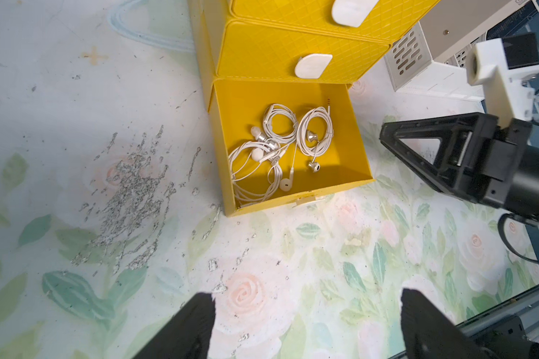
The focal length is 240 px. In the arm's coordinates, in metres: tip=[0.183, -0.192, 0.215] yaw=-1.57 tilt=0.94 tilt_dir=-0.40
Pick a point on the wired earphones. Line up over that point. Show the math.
Wired earphones: at (278, 145)
Going straight down, the gripper lands at: (216, 271)
Gap right in the image ≈ 0.056 m
Gap up in the image ≈ 0.141 m
Image right, in the arm's axes = (cos(yaw), sin(yaw)) = (cos(-1.57), sin(-1.57)) = (0.001, -1.000)
Image up, in the arm's axes = (-sin(yaw), cos(yaw)) = (1.000, 0.001)
Move = gap right * image right + gap up * image up = 0.056 * (0.001, -1.000) + 0.141 * (1.000, 0.001) = (0.141, -0.056) m
Target = tip + move = (0.183, -0.192) + (0.141, -0.056) = (0.324, -0.248) m
Distance to move = sqrt(0.141^2 + (-0.056)^2) = 0.152 m
Lined up to begin with (within 0.02 m)? 0.152 >= 0.02, so no
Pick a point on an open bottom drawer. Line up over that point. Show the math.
Open bottom drawer: at (355, 148)
Going straight down, the gripper lands at: (216, 271)
Gap right in the image ≈ 0.160 m
Gap up in the image ≈ 0.146 m
Image right, in the arm's axes = (cos(yaw), sin(yaw)) = (cos(-1.57), sin(-1.57)) = (0.001, -1.000)
Image up, in the arm's axes = (-sin(yaw), cos(yaw)) = (1.000, 0.001)
Move = gap right * image right + gap up * image up = 0.160 * (0.001, -1.000) + 0.146 * (1.000, 0.001) = (0.146, -0.160) m
Target = tip + move = (0.183, -0.192) + (0.146, -0.160) = (0.329, -0.352) m
Distance to move = sqrt(0.146^2 + (-0.160)^2) = 0.217 m
Lined up to begin with (within 0.02 m)? 0.217 >= 0.02, so no
